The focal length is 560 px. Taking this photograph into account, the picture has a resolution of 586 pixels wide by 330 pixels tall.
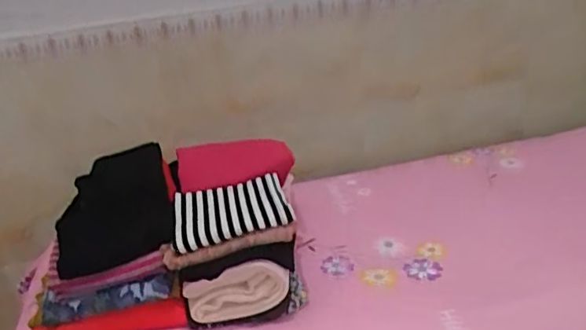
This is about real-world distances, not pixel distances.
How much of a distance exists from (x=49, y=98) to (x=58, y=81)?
58mm

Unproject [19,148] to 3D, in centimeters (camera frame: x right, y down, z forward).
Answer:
(-71.3, -4.4, 145.7)

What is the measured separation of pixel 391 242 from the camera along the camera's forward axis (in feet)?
3.586

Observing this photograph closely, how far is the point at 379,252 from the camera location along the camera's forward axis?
42.95 inches

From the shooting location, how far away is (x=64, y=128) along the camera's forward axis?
4.581 ft

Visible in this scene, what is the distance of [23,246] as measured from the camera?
1.597 m

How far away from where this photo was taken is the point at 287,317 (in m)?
0.983

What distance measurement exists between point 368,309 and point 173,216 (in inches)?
14.88

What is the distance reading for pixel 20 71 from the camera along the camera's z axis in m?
1.335

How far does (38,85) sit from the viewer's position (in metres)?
1.347

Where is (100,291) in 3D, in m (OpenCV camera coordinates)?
(-0.321, 0.211, 0.936)

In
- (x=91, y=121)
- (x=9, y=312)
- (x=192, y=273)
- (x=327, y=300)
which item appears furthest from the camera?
(x=9, y=312)

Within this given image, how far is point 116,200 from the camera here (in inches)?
41.56

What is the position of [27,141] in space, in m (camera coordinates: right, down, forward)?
(-0.688, -0.060, 1.446)

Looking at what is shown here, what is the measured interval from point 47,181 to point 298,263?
0.805m

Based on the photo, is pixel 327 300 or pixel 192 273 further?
pixel 327 300

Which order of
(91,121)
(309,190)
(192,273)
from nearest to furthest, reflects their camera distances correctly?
(192,273) → (309,190) → (91,121)

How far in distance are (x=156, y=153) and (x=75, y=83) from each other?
1.332ft

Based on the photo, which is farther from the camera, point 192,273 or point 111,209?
point 111,209

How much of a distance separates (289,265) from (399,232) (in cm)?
47.5

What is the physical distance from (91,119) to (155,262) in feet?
1.870

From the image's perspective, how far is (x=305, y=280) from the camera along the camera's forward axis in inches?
41.63

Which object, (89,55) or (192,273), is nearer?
(192,273)
